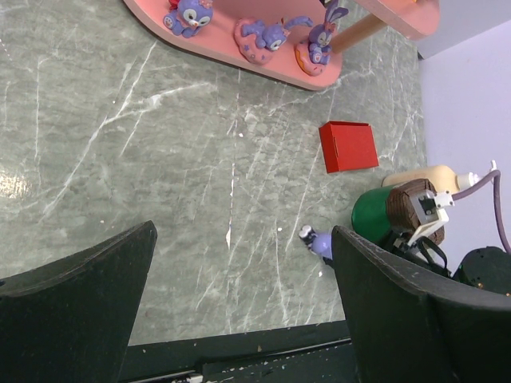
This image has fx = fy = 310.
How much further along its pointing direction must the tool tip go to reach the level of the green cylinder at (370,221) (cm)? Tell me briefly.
About 21.8 cm along the axis.
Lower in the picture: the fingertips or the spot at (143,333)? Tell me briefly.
In the picture, the spot at (143,333) appears lower than the fingertips.
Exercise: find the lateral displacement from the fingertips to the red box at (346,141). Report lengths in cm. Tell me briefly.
Should be 16.1 cm right.
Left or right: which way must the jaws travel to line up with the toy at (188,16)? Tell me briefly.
Left, no doubt.
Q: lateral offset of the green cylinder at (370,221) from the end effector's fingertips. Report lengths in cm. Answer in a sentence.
That's 19.7 cm right.
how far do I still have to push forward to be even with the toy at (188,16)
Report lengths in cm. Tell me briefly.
Approximately 26.5 cm.
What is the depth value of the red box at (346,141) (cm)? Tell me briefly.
53.9 cm or so.
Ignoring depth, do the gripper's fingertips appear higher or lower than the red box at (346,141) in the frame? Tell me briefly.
In the frame, the gripper's fingertips appear lower than the red box at (346,141).
